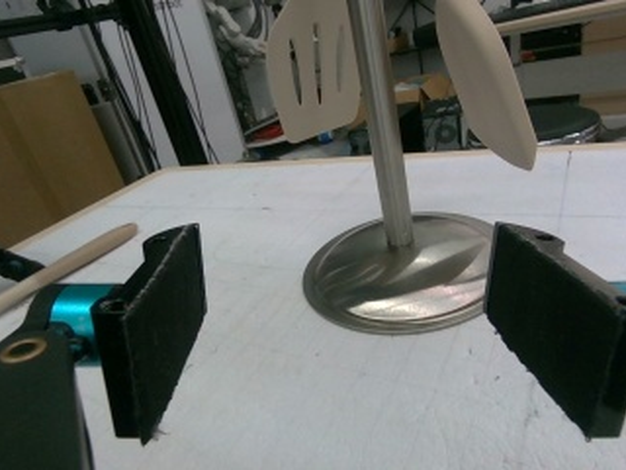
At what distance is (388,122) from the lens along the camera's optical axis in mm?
251

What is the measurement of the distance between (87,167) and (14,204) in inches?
14.09

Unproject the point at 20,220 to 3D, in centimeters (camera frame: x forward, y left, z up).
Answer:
(176.5, 124.6, 6.2)

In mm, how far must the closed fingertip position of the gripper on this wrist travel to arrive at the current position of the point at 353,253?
206

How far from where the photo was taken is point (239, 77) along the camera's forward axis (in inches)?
119.25

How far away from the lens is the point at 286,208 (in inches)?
17.63

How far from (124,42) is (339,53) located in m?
1.463

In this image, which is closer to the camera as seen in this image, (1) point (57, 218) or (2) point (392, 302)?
(2) point (392, 302)

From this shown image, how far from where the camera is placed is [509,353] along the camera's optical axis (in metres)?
0.212

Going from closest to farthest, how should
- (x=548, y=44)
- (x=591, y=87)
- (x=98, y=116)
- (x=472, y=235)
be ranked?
(x=472, y=235) → (x=591, y=87) → (x=548, y=44) → (x=98, y=116)

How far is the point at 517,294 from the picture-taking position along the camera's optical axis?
92mm

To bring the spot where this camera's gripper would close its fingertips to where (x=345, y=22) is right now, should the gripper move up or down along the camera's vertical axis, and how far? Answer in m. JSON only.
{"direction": "up", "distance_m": 0.146}

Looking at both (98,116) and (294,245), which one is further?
(98,116)

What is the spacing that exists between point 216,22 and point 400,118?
1528mm

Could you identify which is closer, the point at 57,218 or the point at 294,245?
the point at 294,245

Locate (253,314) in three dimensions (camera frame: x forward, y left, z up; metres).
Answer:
(0.293, 0.041, -0.055)

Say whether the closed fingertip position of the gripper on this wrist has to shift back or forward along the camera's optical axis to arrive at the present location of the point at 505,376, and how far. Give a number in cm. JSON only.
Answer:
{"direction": "forward", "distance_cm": 8.9}

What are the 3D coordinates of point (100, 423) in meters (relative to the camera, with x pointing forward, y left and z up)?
(0.234, 0.119, -0.106)

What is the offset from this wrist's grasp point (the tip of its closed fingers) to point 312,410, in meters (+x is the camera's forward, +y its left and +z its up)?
(0.097, 0.006, -0.080)

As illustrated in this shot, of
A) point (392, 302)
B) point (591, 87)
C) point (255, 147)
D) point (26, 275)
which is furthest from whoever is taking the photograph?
point (255, 147)

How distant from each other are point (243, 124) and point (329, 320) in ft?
9.689

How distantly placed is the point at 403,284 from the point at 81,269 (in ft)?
1.126

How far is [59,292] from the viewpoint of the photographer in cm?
7.8

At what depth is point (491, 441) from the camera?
0.575ft

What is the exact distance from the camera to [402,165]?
0.266 metres

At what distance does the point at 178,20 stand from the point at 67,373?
2585 mm

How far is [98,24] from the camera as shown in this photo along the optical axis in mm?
1371
